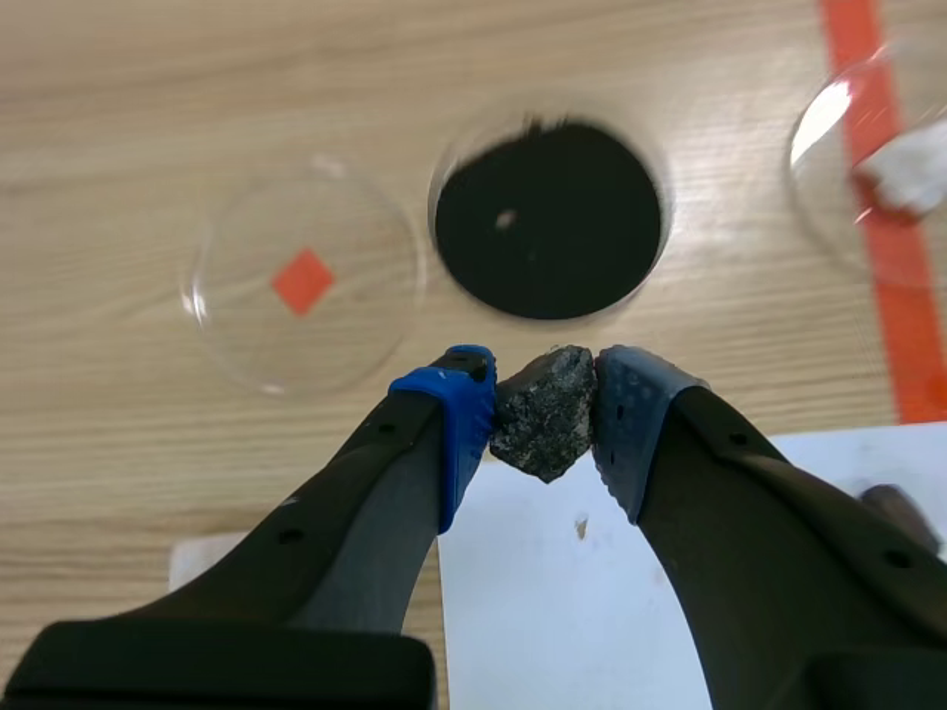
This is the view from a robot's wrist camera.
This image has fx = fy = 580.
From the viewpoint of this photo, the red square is 217 mm away.
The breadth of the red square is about 20 mm.
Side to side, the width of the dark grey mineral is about 23 mm.
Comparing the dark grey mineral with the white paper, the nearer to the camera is the dark grey mineral.
